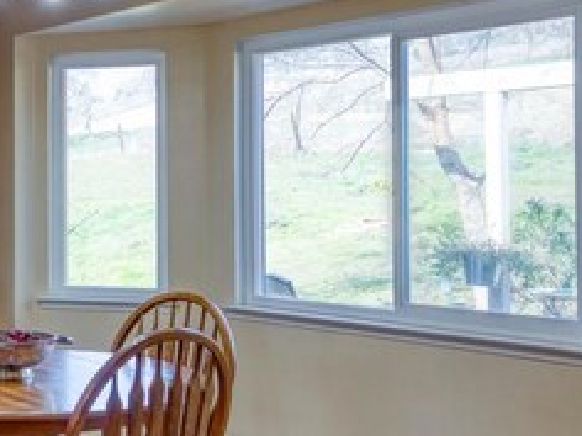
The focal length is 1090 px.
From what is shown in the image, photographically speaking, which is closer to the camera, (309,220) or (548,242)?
(548,242)

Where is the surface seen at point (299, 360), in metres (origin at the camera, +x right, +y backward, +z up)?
(0.03, -4.35, -0.57)

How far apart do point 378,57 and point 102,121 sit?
1446mm

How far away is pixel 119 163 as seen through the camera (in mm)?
4970

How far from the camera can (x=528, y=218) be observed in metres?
3.71

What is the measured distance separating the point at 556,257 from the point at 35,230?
98.7 inches

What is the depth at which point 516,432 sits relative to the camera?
11.9 ft

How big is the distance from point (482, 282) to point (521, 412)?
484 mm

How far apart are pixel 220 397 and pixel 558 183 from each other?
161 cm

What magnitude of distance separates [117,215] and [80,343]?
617mm

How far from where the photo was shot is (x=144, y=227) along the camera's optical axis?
16.1 feet

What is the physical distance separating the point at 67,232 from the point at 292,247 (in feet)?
3.86

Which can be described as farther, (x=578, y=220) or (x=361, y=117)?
(x=361, y=117)

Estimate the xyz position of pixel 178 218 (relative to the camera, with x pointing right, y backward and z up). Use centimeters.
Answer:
(-50, -478, 0)

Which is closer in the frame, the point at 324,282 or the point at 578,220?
the point at 578,220

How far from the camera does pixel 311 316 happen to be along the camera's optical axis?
14.2ft

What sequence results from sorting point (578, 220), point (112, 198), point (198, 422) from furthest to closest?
point (112, 198) > point (578, 220) > point (198, 422)

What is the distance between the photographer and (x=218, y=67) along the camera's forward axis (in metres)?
4.73

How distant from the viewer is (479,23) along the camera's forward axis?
3.85 meters

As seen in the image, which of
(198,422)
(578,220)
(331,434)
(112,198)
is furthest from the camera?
(112,198)

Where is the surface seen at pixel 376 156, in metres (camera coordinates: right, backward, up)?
(0.32, -4.22, 0.23)

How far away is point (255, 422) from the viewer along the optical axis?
453cm

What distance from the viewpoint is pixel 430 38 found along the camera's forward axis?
401 centimetres
